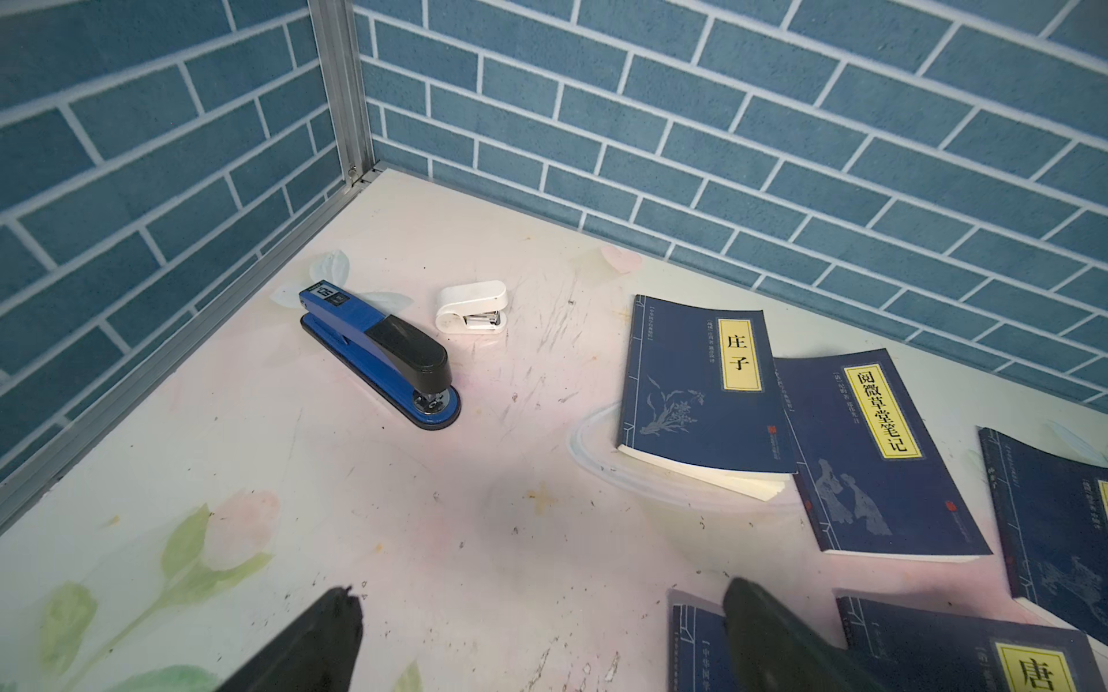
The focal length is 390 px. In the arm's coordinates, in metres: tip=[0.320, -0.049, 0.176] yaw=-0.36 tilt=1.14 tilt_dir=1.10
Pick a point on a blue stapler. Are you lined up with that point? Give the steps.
Blue stapler: at (377, 353)
Spot straight below the gripper: (478, 651)
Gap right in the image: about -0.091 m
Gap up in the image: about 0.165 m
Image right, in the arm's axes = (cos(yaw), sin(yaw)) = (cos(-0.36), sin(-0.36)) = (0.936, -0.352)
Image up, in the arm's axes = (-sin(yaw), cos(yaw)) = (0.352, 0.936)
Move = gap right * image right + gap up * image up = -0.091 * (0.936, -0.352) + 0.165 * (0.352, 0.936) = (-0.027, 0.186) m
Target = tip + move = (0.320, -0.049) + (-0.027, 0.186) = (0.293, 0.137) m
Length of the move = sqrt((-0.027)^2 + 0.186^2) = 0.188 m
Lined up (within 0.02 m)? 0.188 >= 0.02, so no
